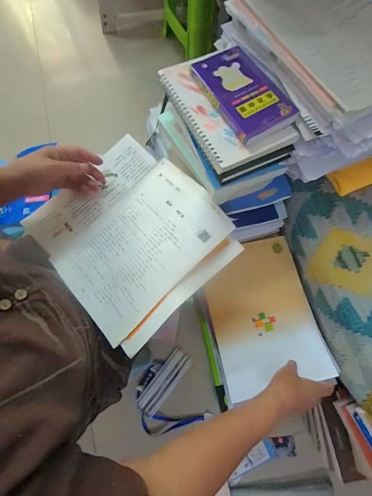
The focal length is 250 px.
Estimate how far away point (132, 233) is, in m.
0.408
